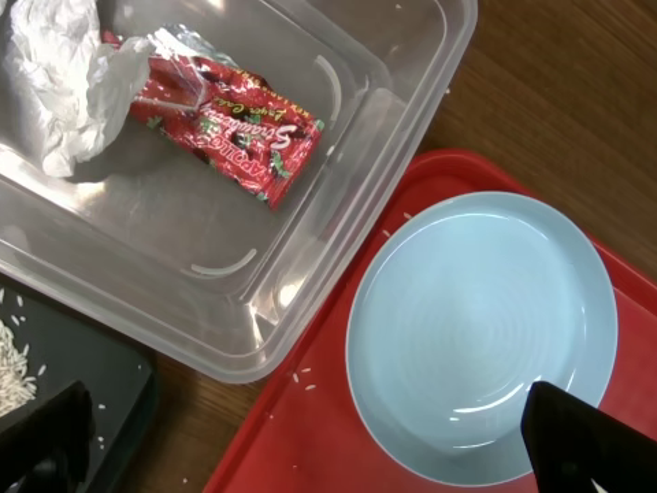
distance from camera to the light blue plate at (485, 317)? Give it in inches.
11.6
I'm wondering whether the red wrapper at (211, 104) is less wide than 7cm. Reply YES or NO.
YES
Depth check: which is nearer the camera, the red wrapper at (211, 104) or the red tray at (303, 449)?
red wrapper
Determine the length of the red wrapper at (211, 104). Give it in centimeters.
9.2
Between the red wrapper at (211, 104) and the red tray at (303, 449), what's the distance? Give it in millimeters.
211
